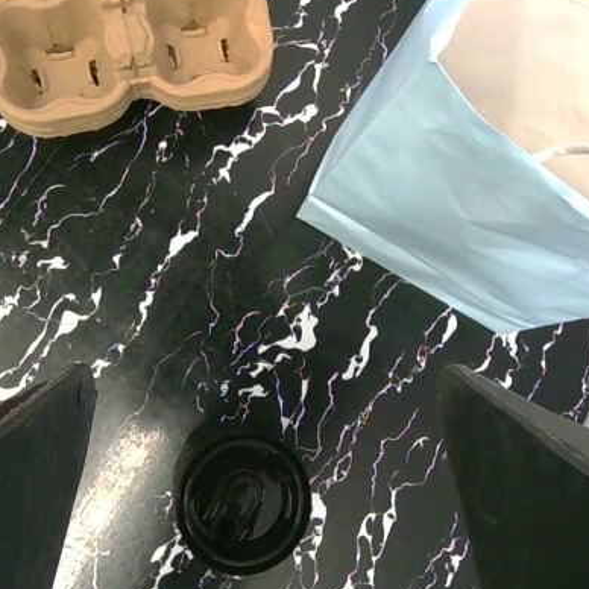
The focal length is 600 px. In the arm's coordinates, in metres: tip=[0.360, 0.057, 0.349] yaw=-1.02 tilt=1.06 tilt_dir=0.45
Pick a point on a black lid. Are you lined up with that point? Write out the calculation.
Black lid: at (243, 489)
Where the gripper would land if lowered vertically: (198, 399)
Offset right in the image: about 0.028 m
Offset up in the image: about -0.062 m
Image right, in the arm's axes = (cos(yaw), sin(yaw)) = (cos(-1.02), sin(-1.02)) = (0.523, -0.852)
Image up, in the arm's axes = (-sin(yaw), cos(yaw)) = (0.852, 0.523)
Move = offset right * image right + offset up * image up = 0.028 * (0.523, -0.852) + (-0.062) * (0.852, 0.523) = (-0.038, -0.056) m
Goal = tip + move = (0.360, 0.057) + (-0.038, -0.056) = (0.322, 0.001) m
Distance to move = sqrt((-0.038)^2 + (-0.056)^2) = 0.068 m
Lined up (within 0.02 m)? 0.068 >= 0.02, so no
